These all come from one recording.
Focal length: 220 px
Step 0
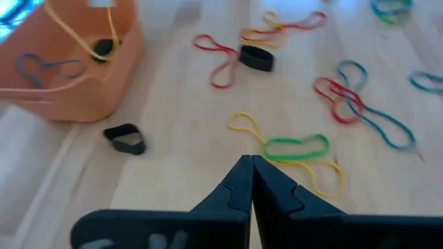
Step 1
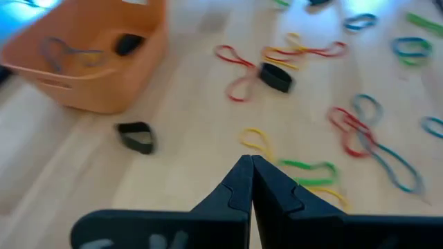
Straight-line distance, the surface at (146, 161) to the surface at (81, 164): 7.5 centimeters.
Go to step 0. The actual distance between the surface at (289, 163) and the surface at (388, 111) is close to 14.2 centimeters.
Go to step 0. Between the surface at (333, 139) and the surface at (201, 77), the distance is 19.3 centimeters.
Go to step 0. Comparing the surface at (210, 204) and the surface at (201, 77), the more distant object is the surface at (201, 77).
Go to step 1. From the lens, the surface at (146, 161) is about 25.9 centimeters away.
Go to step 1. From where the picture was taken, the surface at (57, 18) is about 31.0 centimeters away.
